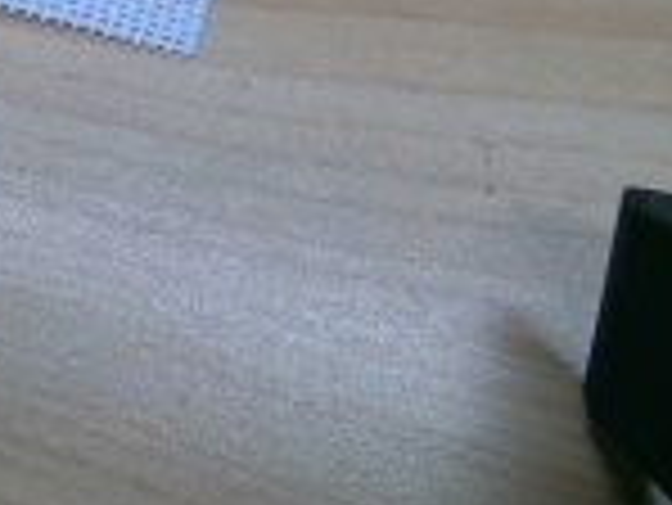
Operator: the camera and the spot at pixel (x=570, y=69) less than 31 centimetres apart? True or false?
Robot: True
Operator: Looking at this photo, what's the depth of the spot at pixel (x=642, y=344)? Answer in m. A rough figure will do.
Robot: Roughly 0.09 metres
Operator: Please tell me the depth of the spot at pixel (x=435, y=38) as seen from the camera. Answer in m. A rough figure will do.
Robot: Roughly 0.13 metres
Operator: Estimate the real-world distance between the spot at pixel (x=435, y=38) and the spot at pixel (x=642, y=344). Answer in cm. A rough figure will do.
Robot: Roughly 5 centimetres
